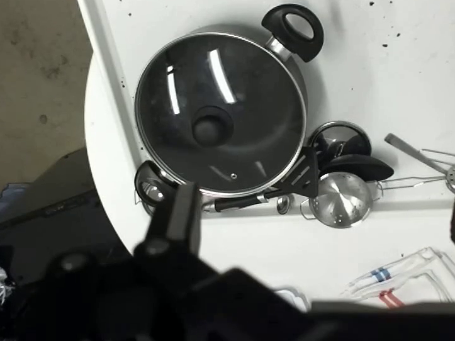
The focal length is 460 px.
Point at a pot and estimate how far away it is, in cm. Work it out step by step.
Pixel: (221, 92)
Edges: (140, 78), (306, 110)
Apparent size = sqrt((306 - 140)**2 + (110 - 78)**2) = 169 px
Physical size ~ 23.8 cm
Depth = focal length * physical size / apparent size = 460 * 23.8 / 169 = 64.8 cm
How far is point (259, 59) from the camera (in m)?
0.604
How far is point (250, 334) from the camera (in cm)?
8.2
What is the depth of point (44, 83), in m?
1.656
